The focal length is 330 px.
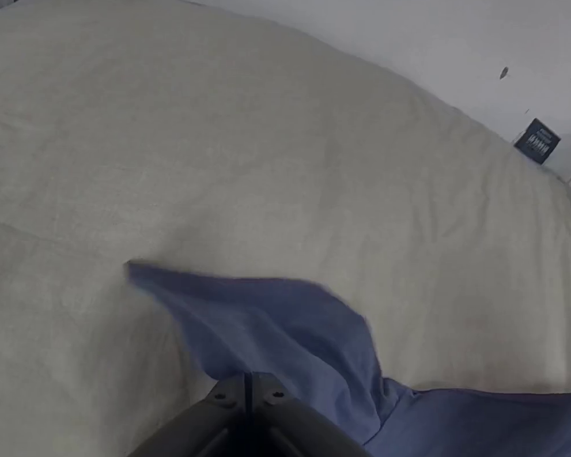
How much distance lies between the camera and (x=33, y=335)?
0.177 metres

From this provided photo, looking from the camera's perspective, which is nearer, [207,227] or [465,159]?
[207,227]

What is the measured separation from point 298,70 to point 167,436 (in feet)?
2.057

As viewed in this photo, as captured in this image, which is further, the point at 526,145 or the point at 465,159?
the point at 526,145

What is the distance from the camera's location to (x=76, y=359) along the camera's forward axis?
182 mm

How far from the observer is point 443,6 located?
2.425 feet

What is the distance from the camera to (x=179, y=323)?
8.78 inches

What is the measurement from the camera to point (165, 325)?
0.727ft

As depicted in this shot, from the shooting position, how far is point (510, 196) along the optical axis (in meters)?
0.592

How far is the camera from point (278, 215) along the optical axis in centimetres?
32.6

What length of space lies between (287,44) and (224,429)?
30.27 inches

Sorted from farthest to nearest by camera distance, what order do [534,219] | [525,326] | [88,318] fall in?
[534,219] > [525,326] > [88,318]

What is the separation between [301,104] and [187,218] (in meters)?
0.302

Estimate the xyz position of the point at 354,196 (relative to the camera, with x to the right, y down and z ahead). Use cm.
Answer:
(8.2, -3.9, 38.7)

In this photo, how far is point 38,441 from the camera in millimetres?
138

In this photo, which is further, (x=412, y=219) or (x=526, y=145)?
(x=526, y=145)

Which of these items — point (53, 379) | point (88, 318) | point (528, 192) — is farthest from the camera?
point (528, 192)

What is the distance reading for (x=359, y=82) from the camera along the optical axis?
25.81 inches

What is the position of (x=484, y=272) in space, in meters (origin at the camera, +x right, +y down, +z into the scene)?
(0.272, 0.057, 0.395)

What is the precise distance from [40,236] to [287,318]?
216mm

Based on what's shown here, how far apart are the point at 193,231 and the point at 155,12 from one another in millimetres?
624

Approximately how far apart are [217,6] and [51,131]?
2.425ft

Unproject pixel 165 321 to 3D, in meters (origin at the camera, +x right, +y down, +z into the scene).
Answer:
(-0.088, 0.068, 0.223)
